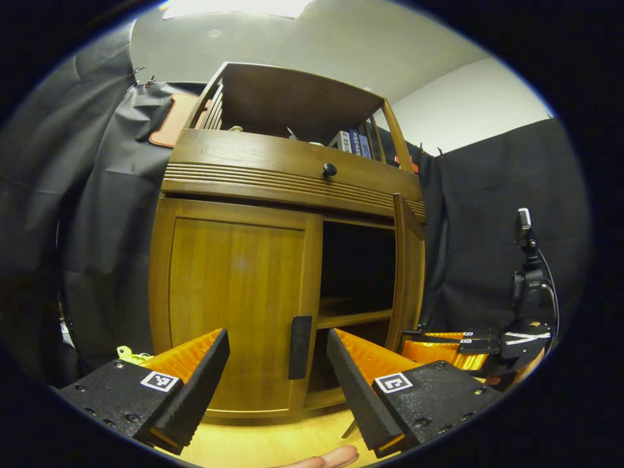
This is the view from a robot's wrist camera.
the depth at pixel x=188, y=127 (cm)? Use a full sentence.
The distance from the camera to pixel x=188, y=127 is 31 centimetres.
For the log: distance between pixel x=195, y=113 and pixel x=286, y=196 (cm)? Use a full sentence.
The 3D distance between pixel x=195, y=113 and pixel x=286, y=196 comes to 31 centimetres.
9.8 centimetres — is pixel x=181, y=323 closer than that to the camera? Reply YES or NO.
NO
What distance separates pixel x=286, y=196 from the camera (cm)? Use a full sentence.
Pixel x=286, y=196 has a depth from the camera of 33 centimetres.
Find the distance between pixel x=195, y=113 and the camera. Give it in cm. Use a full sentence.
Along the camera's viewing axis, pixel x=195, y=113 is 33 centimetres out.
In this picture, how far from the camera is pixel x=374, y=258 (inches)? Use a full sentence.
In this image, the depth of pixel x=374, y=258 is roughly 26 inches.
